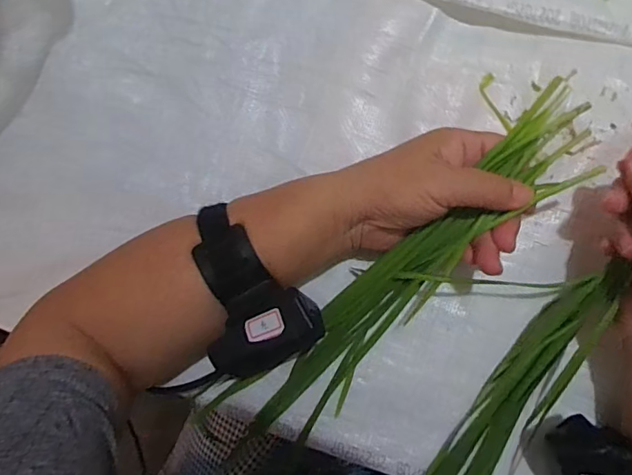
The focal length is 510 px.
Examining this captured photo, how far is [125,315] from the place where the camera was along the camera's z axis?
0.309 m

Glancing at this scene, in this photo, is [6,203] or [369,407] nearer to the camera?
[369,407]

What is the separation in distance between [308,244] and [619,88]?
237mm

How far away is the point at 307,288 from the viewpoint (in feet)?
1.186

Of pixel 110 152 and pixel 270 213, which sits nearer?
pixel 270 213

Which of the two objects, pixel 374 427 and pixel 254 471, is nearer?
pixel 374 427

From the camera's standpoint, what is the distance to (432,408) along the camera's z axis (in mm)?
346

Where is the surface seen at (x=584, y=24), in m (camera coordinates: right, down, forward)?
(0.186, -0.147, 0.354)

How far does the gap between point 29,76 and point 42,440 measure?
0.299 m

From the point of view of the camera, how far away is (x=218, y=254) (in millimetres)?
310

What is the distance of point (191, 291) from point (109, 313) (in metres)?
0.051

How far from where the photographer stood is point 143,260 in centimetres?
32.1

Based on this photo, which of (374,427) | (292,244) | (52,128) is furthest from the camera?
(52,128)

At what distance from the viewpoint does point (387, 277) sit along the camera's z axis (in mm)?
335

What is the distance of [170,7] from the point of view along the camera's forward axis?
0.394 metres

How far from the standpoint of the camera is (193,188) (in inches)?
14.87

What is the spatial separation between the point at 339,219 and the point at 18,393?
7.84 inches

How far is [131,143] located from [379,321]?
225 mm

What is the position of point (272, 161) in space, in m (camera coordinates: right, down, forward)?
(-0.032, -0.056, 0.377)

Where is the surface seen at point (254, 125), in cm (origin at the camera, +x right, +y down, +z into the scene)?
(-4.5, -8.3, 37.9)

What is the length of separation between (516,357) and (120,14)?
382mm

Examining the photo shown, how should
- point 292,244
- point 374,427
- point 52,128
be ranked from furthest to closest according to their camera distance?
1. point 52,128
2. point 374,427
3. point 292,244

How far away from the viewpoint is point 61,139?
38.6 centimetres
